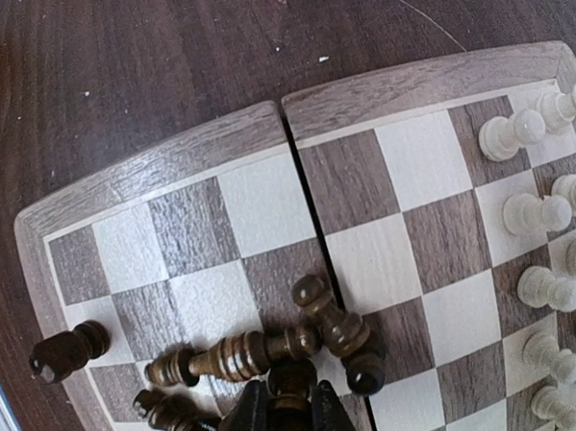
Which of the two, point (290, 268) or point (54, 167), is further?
point (54, 167)

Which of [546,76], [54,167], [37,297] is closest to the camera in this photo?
[546,76]

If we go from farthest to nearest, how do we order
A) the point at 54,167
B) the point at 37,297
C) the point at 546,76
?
the point at 54,167 > the point at 37,297 > the point at 546,76

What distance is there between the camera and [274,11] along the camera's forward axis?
13.8 cm

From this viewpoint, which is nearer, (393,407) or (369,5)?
(393,407)

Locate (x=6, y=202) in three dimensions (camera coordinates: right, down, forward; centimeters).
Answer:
(-17.8, -0.9, 15.3)

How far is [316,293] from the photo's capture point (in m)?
0.098

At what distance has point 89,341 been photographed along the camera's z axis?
0.110 m

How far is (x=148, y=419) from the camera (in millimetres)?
103

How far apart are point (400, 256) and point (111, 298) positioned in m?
0.114

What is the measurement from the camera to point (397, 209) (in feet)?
0.354

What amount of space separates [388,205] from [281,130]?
45 millimetres

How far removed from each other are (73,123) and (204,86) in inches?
3.12

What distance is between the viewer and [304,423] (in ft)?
0.247

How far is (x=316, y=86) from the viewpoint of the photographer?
11.1cm

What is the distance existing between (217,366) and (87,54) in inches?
6.97

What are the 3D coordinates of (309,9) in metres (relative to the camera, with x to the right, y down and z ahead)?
(0.010, -0.100, 0.136)

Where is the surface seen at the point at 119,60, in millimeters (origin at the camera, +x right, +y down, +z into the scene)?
(-89, -83, 145)

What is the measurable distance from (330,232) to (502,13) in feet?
0.506

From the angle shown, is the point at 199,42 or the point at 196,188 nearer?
the point at 196,188

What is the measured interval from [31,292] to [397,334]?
6.59 inches

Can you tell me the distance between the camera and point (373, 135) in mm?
108

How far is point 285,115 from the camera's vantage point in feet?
0.366
